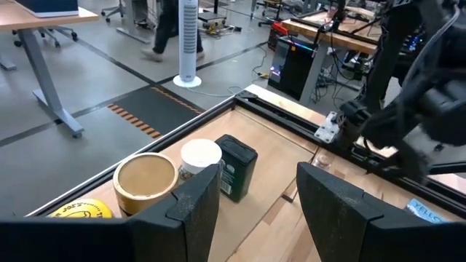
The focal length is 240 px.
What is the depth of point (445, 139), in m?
0.320
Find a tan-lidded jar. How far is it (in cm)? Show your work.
Pixel: (145, 179)
Opposite edges: (115, 195), (172, 163)
Size in the image = √((172 - 115)² + (195 - 163)²) = 65 px
Physical size ≈ 5.8 cm
Distance = focal length × physical size / size in the image = 240 × 5.8 / 65 = 21.4 cm
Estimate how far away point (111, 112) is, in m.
2.007
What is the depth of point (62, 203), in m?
0.440
